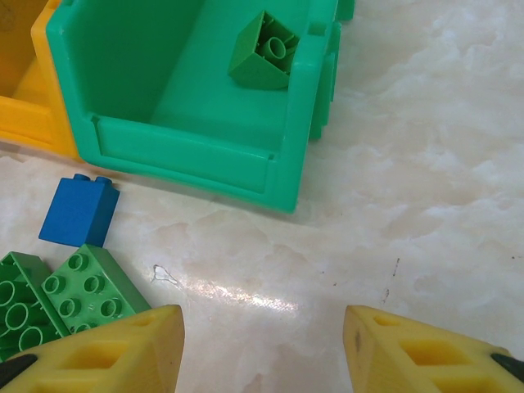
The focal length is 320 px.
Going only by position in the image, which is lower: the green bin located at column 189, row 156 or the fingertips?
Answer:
The fingertips
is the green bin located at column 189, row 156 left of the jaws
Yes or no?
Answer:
Yes
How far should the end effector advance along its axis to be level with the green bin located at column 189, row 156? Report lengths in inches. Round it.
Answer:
3 in
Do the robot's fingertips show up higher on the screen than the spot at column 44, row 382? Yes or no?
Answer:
Yes
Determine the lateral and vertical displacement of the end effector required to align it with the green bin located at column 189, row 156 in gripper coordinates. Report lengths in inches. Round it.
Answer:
1 in left and 1 in up
